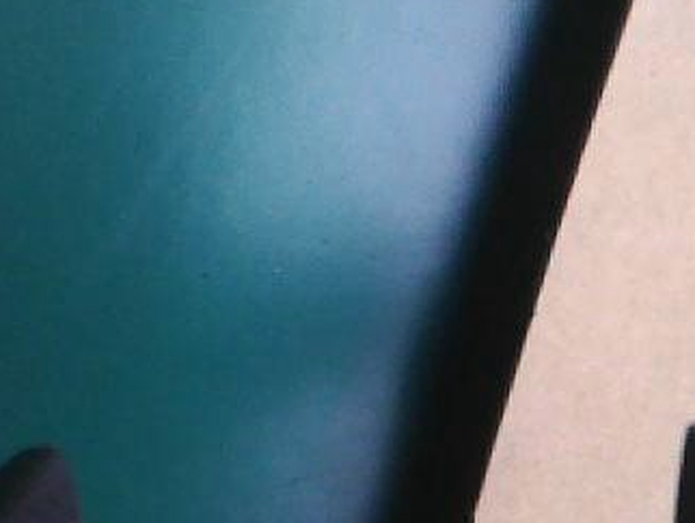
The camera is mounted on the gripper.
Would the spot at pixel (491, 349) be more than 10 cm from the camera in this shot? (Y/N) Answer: Y
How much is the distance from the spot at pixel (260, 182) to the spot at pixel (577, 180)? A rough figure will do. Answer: 6 cm
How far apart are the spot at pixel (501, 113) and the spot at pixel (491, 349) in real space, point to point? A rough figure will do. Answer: 4 cm
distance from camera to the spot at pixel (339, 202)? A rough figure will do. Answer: 20 cm
